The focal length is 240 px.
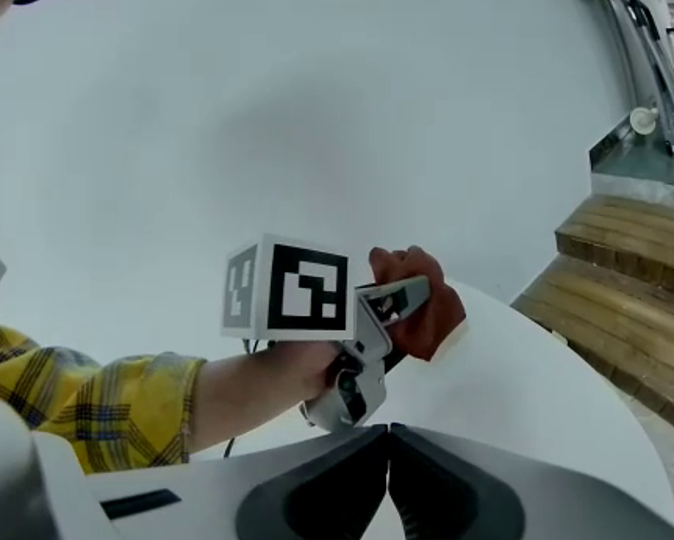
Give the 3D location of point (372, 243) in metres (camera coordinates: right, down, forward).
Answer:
(0.080, -0.061, 0.533)

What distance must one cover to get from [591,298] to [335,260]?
840 millimetres

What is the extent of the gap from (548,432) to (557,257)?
0.850 metres

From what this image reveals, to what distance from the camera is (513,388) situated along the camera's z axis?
7.93 inches

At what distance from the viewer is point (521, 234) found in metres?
0.619

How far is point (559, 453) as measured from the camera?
0.123 meters

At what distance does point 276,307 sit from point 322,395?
0.112m

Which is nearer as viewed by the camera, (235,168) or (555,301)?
(235,168)

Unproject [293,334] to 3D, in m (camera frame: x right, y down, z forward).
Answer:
(-0.029, 0.040, 0.148)

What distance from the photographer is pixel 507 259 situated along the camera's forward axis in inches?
24.82

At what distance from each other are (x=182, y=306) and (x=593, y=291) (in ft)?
3.733

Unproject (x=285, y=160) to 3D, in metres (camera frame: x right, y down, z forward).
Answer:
(-0.104, -0.211, 0.456)

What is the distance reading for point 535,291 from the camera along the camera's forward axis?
25.33 inches

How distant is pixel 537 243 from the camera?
0.643 m

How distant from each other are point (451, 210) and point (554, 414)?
507mm

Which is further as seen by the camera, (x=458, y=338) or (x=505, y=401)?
(x=458, y=338)

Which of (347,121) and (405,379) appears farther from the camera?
(347,121)

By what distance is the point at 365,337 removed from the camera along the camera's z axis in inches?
7.22

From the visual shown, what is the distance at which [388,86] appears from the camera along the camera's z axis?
1.471 ft

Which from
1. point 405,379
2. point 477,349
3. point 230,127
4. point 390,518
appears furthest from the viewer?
point 230,127

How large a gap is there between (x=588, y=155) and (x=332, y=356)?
1211mm

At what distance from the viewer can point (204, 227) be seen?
45.7 cm

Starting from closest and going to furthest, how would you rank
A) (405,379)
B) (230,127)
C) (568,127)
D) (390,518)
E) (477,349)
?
(390,518) < (477,349) < (405,379) < (230,127) < (568,127)
